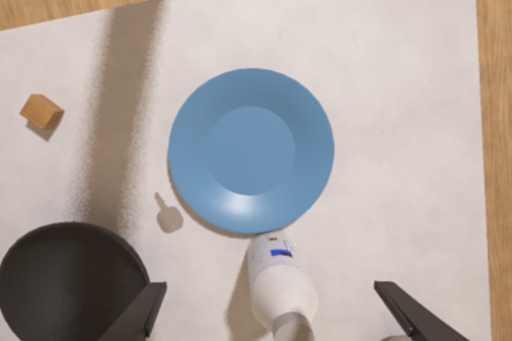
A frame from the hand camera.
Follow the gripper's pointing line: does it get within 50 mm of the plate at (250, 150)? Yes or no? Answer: yes
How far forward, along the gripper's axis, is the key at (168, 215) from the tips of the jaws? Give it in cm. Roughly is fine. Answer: around 23 cm
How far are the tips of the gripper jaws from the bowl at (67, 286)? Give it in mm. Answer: around 339 mm
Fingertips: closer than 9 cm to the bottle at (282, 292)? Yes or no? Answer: no
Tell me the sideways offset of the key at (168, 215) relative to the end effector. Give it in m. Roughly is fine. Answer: 0.09 m to the left
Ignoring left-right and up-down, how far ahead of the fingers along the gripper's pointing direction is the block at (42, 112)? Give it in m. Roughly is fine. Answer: around 0.21 m
